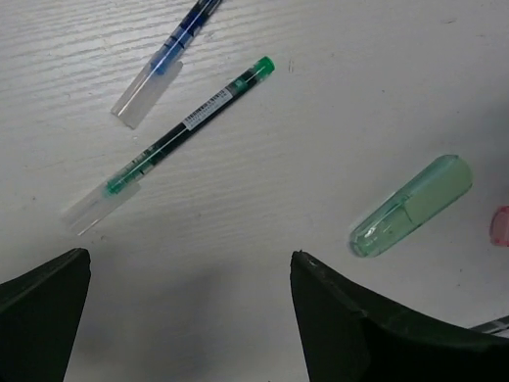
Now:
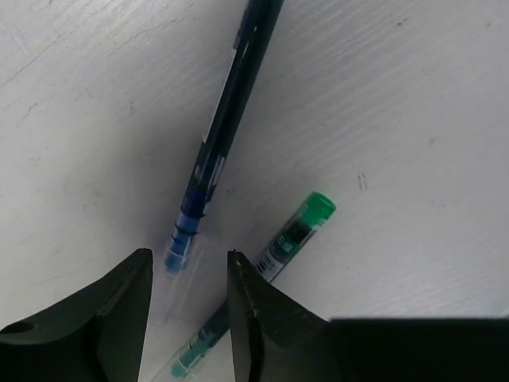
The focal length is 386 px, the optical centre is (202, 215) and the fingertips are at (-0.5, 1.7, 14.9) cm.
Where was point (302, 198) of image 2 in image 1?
[256, 59]
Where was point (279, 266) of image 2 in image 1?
[229, 97]
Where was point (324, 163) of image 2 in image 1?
[274, 40]
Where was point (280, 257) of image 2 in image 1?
[232, 89]
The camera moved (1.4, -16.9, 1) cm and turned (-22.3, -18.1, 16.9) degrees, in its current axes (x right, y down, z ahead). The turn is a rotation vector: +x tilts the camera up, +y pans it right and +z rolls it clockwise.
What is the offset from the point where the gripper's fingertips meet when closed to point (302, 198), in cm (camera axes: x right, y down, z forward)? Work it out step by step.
Same point in image 1: (256, 59)
Lens distortion: small
With the camera's turn undone = (256, 59) rotated by (22.3, 18.1, -16.9) degrees = (331, -228)
Disparity in y = -228 - 198 = -426 px
Pixels from centre = -228 - 215 = -443 px
Depth = (focal length · move down - pixels from centre · move ahead) / disparity = (386 · (-16.9) - (-443) · 1) / (-426) = (-6523.4 - (-443)) / (-426) = -6080.4 / (-426) = 14.3 cm
Right of the camera = (x - centre x) · depth / focal length = (302 - 202) · 14.3 / 386 = 3.7 cm
Down from the camera = (y - centre y) · depth / focal length = (198 - 215) · 14.3 / 386 = -0.6 cm
Offset = (right, down, depth) - fingertips = (3.7, -0.6, 14.3) - (-0.5, 1.7, 14.9) = (4.2, -2.3, -0.6) cm
Between the fingers? no
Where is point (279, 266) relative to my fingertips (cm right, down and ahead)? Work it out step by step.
Same point in image 1: (229, 97)
Lens distortion: small
With the camera's turn undone = (229, 97) rotated by (22.3, 18.1, -16.9) degrees = (306, -142)
Disparity in y = -142 - 266 = -408 px
Pixels from centre = -142 - 215 = -357 px
Depth = (focal length · move down - pixels from centre · move ahead) / disparity = (386 · (-16.9) - (-357) · 1) / (-408) = (-6523.4 - (-357)) / (-408) = -6166.4 / (-408) = 15.1 cm
Right of the camera = (x - centre x) · depth / focal length = (279 - 202) · 15.1 / 386 = 3.0 cm
Down from the camera = (y - centre y) · depth / focal length = (266 - 215) · 15.1 / 386 = 2.0 cm
Offset = (right, down, depth) - fingertips = (3.0, 2.0, 15.1) - (-0.5, 1.7, 14.9) = (3.5, 0.3, 0.2) cm
Between the fingers? maybe
